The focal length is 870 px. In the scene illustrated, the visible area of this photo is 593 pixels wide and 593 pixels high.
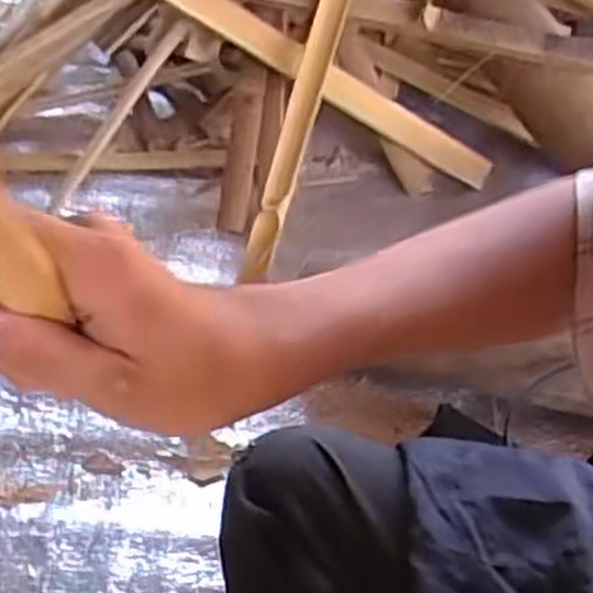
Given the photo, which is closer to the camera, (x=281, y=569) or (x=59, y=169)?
(x=281, y=569)

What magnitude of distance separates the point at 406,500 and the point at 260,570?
0.133 metres

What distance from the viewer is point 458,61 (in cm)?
117.4

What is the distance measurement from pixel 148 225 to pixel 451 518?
0.593 meters

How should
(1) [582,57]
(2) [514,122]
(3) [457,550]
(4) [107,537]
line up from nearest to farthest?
(3) [457,550], (4) [107,537], (1) [582,57], (2) [514,122]

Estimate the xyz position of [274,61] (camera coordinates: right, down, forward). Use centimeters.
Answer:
(-2.9, -27.4, 108.7)

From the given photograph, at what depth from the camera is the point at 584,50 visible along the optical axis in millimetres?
996

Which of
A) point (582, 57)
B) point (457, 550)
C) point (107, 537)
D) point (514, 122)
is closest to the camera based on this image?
point (457, 550)

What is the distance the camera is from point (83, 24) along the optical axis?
1.150 m

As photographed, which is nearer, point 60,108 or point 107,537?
point 107,537

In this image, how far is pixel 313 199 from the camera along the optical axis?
109.6cm

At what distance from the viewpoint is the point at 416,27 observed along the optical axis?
1025mm

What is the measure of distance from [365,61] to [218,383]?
896 millimetres

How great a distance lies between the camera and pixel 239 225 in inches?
44.09

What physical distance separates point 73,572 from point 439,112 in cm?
72.9

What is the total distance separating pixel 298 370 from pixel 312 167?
0.778m

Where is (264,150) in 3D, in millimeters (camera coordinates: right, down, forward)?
(-42, -175, 1111)

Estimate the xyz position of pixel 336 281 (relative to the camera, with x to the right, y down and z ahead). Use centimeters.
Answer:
(1.9, -0.6, 42.2)

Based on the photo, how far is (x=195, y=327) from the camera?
328 mm

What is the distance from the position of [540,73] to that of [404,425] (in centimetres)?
42.7

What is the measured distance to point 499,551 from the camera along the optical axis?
1.946 feet

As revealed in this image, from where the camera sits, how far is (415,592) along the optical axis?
56.5cm
